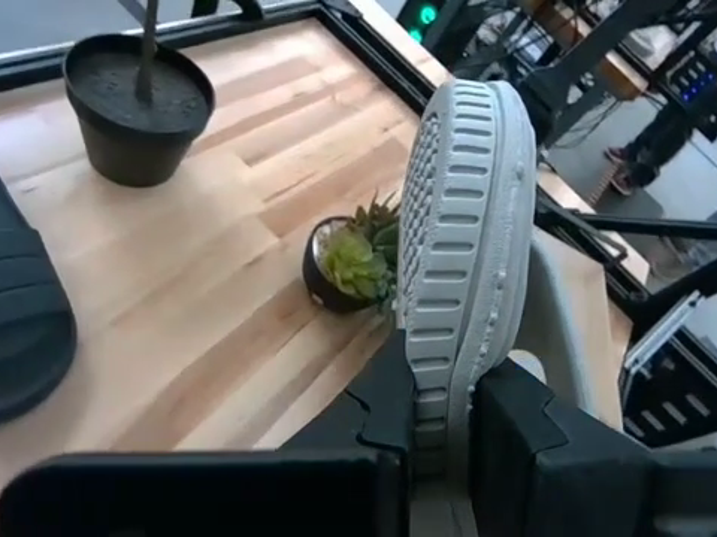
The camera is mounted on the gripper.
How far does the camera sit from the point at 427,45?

approx. 80.8 inches

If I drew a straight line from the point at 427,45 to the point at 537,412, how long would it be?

approx. 87.8 inches

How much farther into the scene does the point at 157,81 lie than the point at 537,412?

approx. 15.6 inches

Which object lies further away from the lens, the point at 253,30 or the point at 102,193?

the point at 253,30

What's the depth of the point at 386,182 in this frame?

approx. 26.2 inches

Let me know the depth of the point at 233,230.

approx. 20.4 inches

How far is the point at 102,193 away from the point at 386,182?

approx. 13.4 inches

